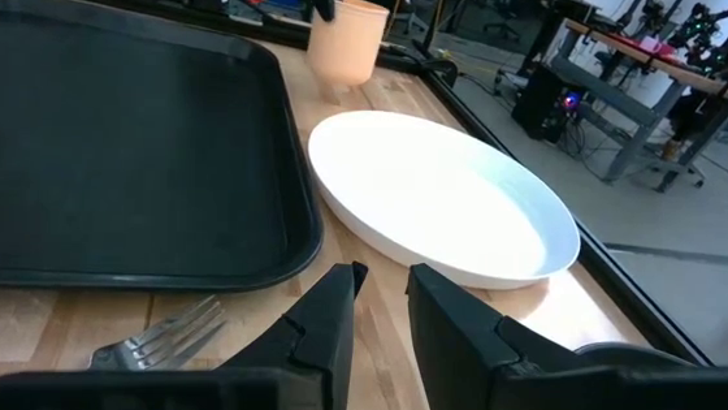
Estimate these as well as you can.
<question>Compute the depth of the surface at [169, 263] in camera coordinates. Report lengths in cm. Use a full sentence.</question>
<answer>Relative to the camera, the surface at [169, 263] sits at a depth of 26.7 centimeters.</answer>
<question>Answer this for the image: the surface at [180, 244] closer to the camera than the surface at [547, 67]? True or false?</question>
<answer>True</answer>
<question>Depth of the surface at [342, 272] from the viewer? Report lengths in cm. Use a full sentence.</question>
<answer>From the viewpoint of this photo, the surface at [342, 272] is 9.8 centimeters away.</answer>
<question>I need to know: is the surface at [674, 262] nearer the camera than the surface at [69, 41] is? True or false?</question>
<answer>False</answer>
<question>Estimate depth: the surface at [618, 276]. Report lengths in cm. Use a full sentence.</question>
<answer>The surface at [618, 276] has a depth from the camera of 37.9 centimeters.</answer>
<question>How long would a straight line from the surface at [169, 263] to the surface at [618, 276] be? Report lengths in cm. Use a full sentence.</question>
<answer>Measured in 3D, the distance from the surface at [169, 263] to the surface at [618, 276] is 36.9 centimeters.</answer>
